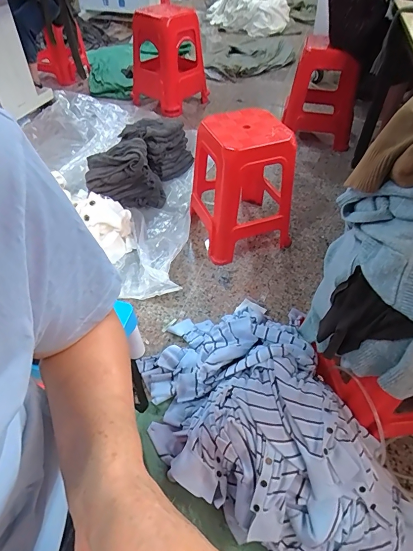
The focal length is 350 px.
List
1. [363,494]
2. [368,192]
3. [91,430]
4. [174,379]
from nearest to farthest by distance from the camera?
[91,430], [368,192], [363,494], [174,379]

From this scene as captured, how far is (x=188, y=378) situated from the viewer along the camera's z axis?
1.030 metres

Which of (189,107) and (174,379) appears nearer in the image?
(174,379)

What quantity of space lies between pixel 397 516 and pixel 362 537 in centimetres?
11.9

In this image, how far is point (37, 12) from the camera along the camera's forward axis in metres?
1.945

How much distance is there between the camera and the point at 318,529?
0.739 metres

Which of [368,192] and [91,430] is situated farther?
[368,192]

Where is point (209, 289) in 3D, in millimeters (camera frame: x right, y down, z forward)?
(10, 53, 1325)

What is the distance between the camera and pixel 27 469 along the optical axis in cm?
30.5

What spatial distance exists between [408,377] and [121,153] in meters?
1.318

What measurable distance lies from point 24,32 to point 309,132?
5.406 ft

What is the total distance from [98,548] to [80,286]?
0.567ft

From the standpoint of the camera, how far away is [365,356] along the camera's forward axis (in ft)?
2.376

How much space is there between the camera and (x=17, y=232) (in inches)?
7.54

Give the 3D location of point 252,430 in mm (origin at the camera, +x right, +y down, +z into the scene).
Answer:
(106, 358, 811)

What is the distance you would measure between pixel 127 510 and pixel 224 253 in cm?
119.6

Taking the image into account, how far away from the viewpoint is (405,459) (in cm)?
91.9

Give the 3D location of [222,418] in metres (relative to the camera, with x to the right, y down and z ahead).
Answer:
(0.038, 0.345, 0.850)

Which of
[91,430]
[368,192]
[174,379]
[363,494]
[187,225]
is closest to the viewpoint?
[91,430]

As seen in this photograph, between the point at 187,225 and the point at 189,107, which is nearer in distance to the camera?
the point at 187,225

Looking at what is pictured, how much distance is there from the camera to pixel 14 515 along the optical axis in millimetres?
287

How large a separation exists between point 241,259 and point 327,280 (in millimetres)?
537

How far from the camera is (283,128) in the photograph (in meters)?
1.159
